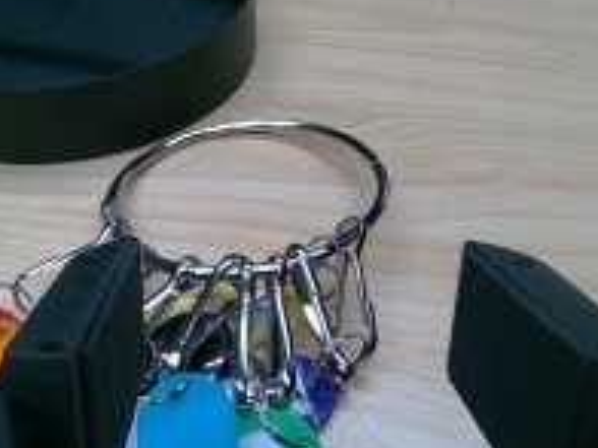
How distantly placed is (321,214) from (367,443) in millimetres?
78

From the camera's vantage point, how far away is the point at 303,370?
0.160 metres

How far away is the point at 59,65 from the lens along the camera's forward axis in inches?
10.41

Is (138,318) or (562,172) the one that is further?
(562,172)

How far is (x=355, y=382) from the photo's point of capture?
0.166 meters

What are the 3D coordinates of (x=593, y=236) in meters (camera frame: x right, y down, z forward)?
(0.088, 0.004, 0.207)

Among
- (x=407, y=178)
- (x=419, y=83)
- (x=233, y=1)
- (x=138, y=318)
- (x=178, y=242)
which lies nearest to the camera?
(x=138, y=318)

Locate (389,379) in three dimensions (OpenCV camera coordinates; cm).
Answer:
(2.2, 3.9, 16.7)

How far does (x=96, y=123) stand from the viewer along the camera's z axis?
0.216 meters

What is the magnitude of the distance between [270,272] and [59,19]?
0.623ft

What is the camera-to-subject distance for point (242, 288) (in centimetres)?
16.4

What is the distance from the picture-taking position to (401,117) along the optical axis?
0.248m

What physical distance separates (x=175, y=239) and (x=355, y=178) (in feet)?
0.208

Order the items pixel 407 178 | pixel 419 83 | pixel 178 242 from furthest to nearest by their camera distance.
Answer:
pixel 419 83
pixel 407 178
pixel 178 242

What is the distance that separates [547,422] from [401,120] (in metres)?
0.179

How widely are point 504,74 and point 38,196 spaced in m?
0.182

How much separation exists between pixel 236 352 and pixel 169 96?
0.106 meters

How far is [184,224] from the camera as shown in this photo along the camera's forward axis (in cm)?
20.4

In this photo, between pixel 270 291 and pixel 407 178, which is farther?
pixel 407 178

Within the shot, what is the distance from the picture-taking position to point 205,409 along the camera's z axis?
0.140m

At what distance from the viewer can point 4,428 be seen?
62mm

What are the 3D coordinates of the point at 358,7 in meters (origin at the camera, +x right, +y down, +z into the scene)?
(0.026, -0.097, 0.307)
